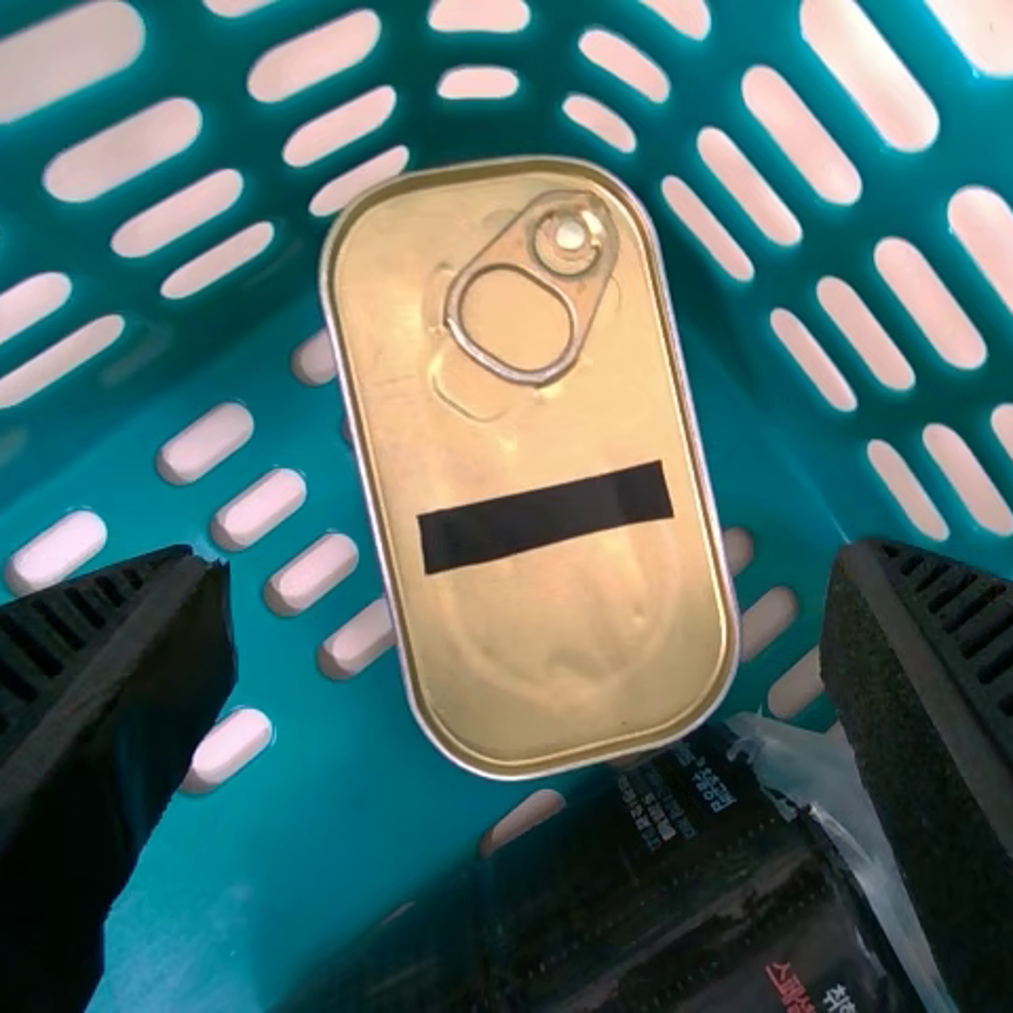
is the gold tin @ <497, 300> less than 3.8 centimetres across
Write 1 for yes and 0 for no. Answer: 0
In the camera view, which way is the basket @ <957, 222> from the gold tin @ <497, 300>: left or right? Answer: Right
